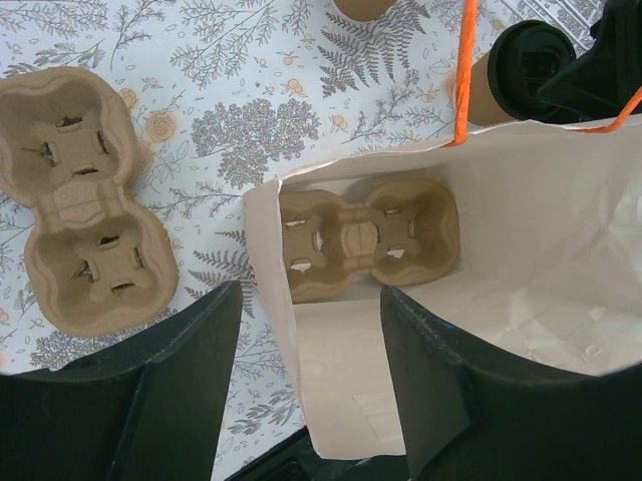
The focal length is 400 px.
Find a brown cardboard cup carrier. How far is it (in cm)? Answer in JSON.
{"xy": [98, 258], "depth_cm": 35.4}
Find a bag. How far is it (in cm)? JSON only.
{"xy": [574, 291], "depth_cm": 28.6}
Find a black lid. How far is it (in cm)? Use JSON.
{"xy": [532, 50], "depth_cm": 34.8}
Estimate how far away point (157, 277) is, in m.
0.329
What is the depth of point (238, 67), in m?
0.397
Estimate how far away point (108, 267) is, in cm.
35.6
